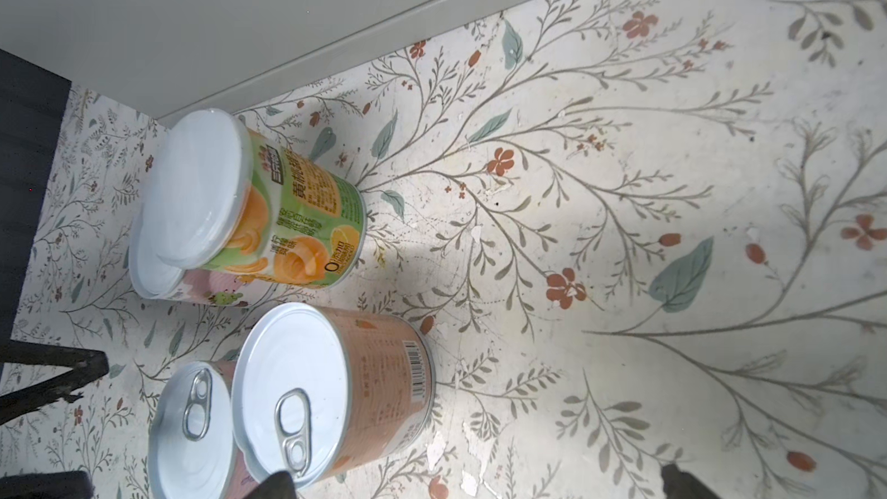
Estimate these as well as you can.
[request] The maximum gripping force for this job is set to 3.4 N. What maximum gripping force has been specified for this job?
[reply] The maximum gripping force is 3.4 N.
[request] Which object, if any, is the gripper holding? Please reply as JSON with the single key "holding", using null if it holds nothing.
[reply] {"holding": null}
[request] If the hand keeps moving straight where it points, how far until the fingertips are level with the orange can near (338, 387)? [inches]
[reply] 2.3 in
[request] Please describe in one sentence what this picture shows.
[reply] The picture shows several cans with colourful labels grouped on a pale surface with a floral pattern, with dark objects visible at the edges of the view.
